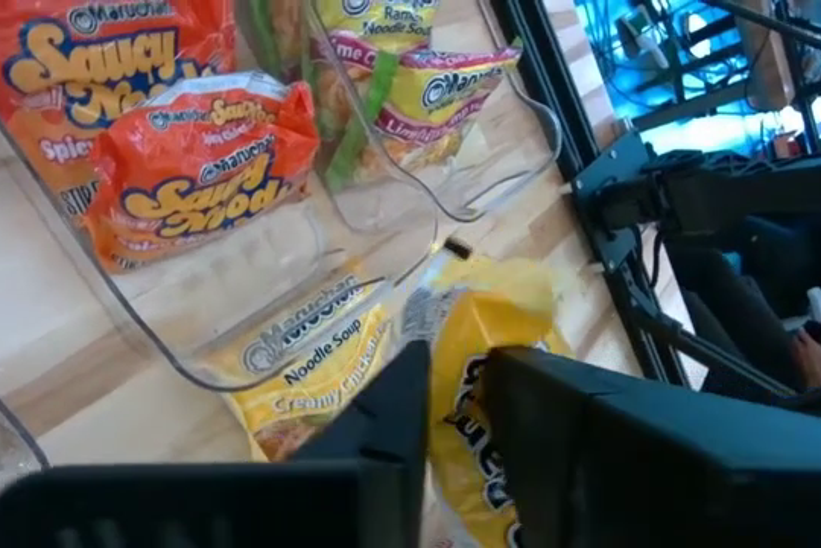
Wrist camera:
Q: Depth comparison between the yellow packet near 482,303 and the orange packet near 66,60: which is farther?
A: the orange packet
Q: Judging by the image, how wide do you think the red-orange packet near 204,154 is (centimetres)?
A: 7.7 centimetres
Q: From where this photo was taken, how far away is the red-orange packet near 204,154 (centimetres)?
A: 21.4 centimetres
